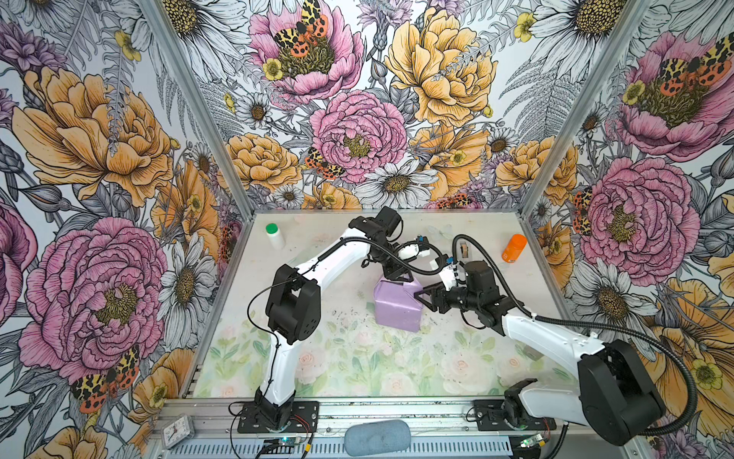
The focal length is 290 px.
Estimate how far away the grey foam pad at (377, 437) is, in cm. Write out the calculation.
Endpoints: (344, 442), (410, 432)
Actual size: about 16.2 cm
Apparent size = sqrt((410 - 344)^2 + (442 - 432)^2) = 67 px
Distance = focal length * actual size / apparent size = 290 * 16.2 / 67 = 70.1 cm
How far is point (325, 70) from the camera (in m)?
0.871
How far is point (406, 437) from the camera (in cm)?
70.6
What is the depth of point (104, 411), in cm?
60.7
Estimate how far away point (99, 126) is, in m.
0.599
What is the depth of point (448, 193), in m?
1.223
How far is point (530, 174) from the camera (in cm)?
115.6
